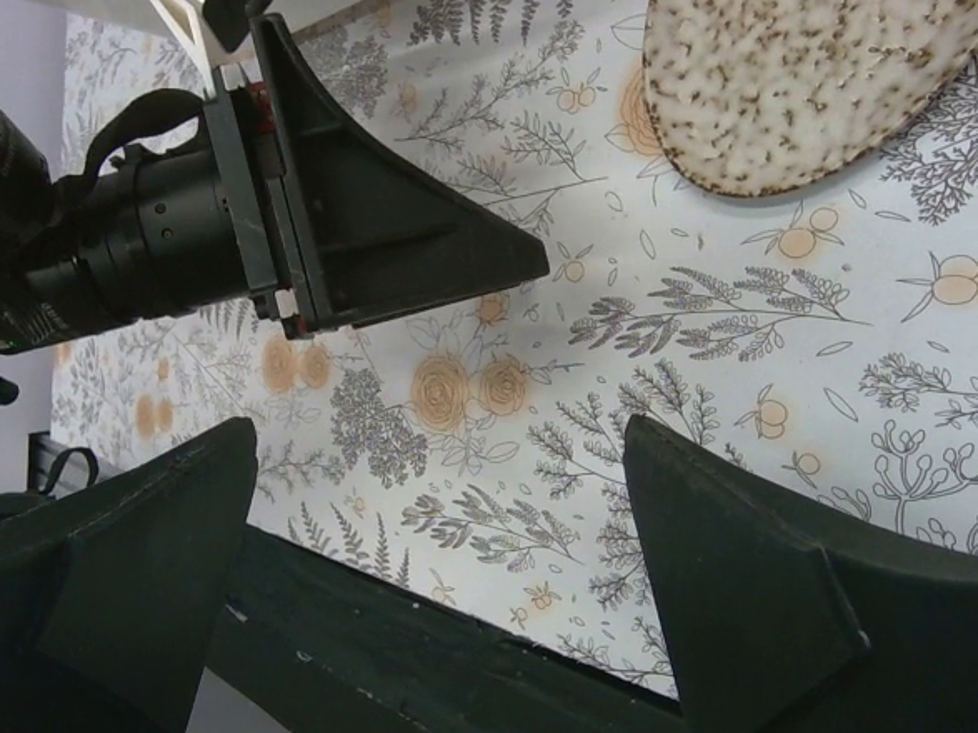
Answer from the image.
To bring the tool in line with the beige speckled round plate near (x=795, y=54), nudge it right.
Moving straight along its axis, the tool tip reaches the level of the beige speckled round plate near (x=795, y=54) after 14cm.
